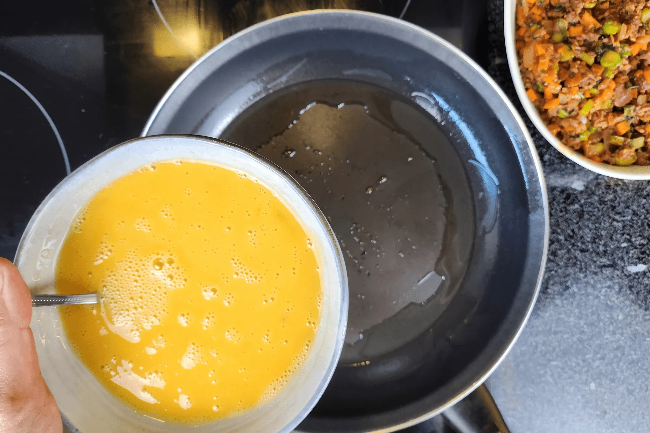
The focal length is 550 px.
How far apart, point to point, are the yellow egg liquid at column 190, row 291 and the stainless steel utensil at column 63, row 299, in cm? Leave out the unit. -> 6
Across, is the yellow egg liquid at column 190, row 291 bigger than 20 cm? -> No.
